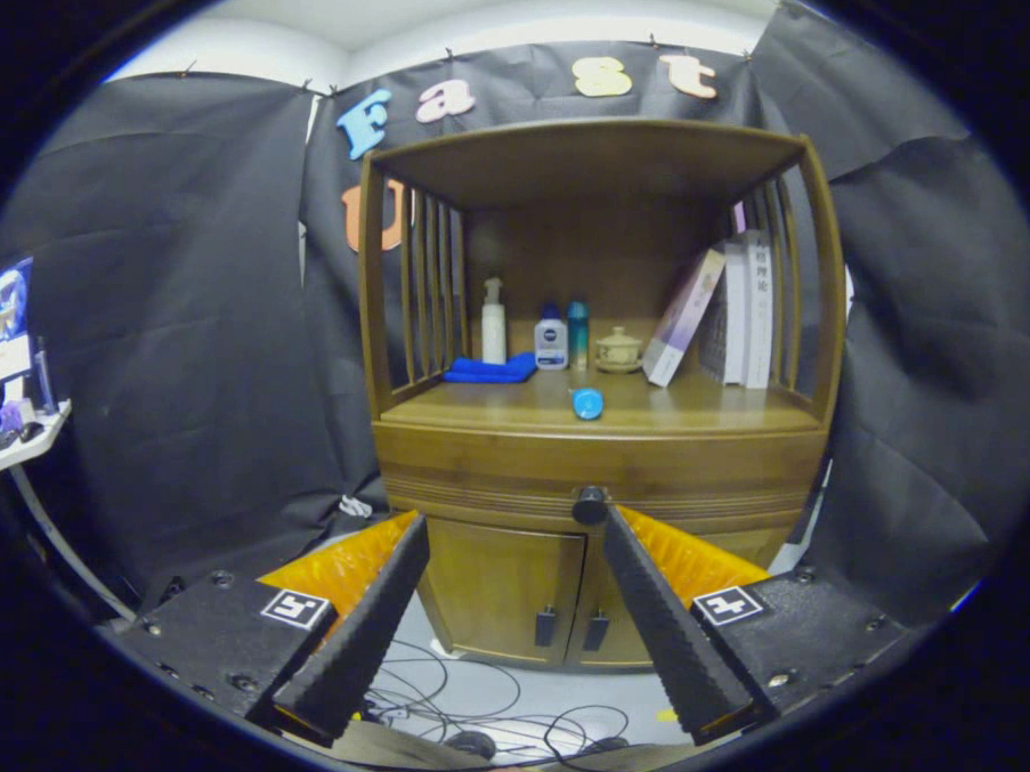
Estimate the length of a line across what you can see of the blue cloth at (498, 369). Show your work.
Physical size: about 16.0 cm
Endpoints: (443, 374), (535, 366)
Size in the image = sqrt((535 - 443)^2 + (374 - 366)^2) = 92 px
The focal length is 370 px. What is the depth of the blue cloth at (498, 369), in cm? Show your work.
Depth = focal length * physical size / size in the image = 370 * 16.0 / 92 = 64.3 cm
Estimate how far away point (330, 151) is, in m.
1.019
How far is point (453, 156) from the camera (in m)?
0.422
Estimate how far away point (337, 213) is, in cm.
106.3
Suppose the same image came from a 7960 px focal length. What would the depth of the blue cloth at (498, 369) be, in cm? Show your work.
Depth = focal length * physical size / size in the image = 7960 * 16.0 / 92 = 1384.3 cm
